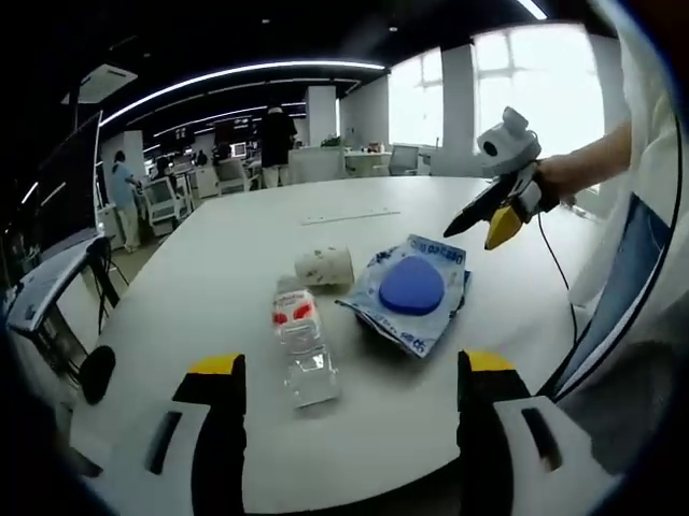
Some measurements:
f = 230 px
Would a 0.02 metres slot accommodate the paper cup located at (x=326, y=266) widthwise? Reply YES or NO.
NO
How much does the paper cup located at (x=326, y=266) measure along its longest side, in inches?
It comes to about 3.1 inches.
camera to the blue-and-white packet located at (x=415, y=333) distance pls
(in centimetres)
Roughly 21.4 centimetres.
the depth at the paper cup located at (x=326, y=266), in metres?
I'd estimate 0.312 metres.
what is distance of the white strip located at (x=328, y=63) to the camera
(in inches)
Maybe 123.5 inches.
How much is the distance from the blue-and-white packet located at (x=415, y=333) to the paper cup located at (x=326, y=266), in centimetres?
Just about 15.3 centimetres.
